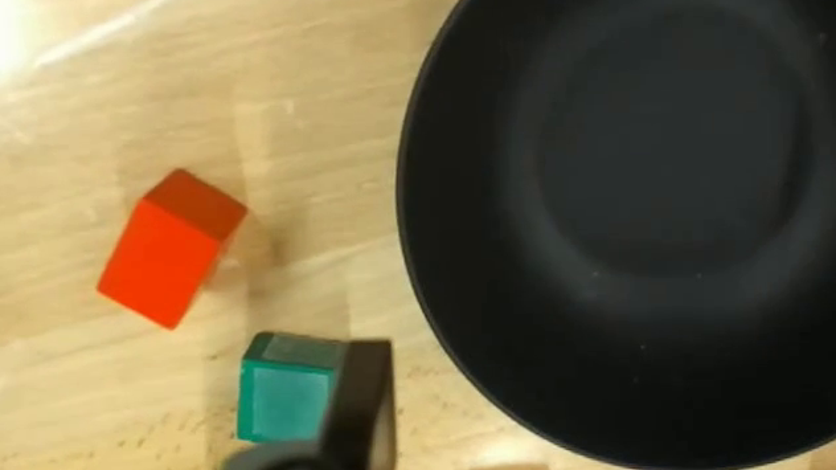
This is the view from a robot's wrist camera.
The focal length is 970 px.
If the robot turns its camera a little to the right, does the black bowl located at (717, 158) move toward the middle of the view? yes
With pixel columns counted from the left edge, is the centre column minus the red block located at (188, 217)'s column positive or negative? positive
